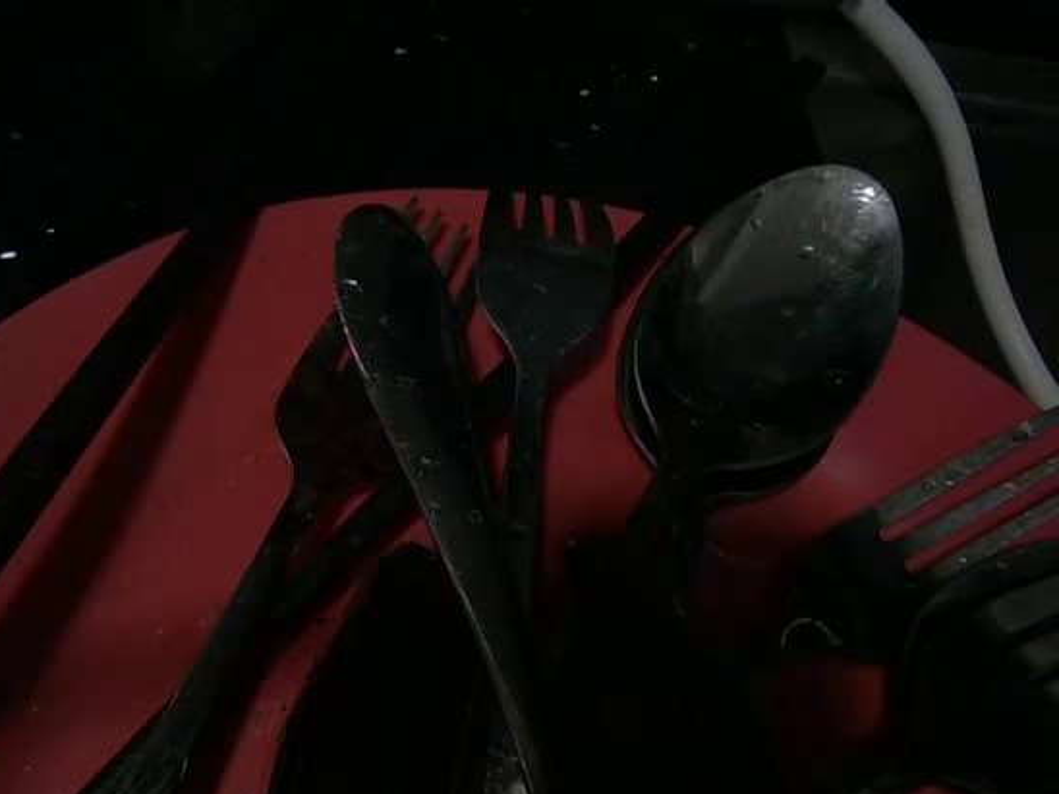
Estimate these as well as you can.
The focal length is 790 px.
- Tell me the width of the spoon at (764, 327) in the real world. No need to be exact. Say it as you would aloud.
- four centimetres
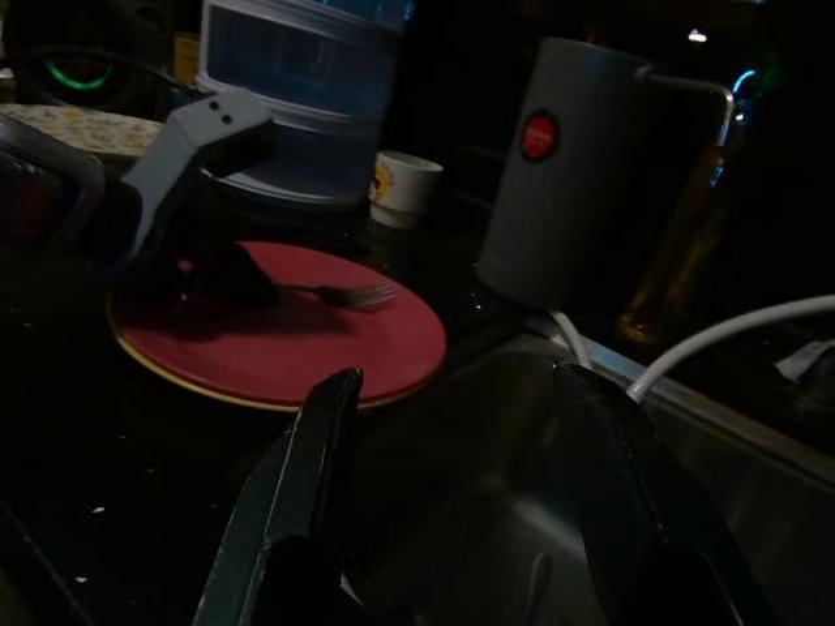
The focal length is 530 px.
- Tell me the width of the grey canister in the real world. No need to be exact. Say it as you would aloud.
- eleven centimetres
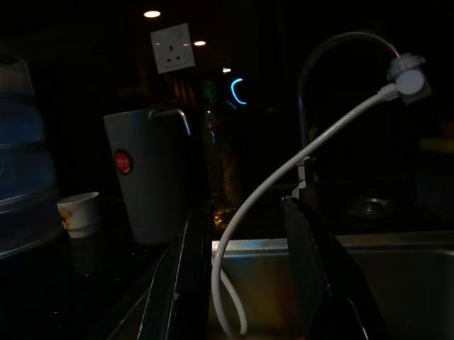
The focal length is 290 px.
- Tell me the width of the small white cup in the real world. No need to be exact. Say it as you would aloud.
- seven centimetres
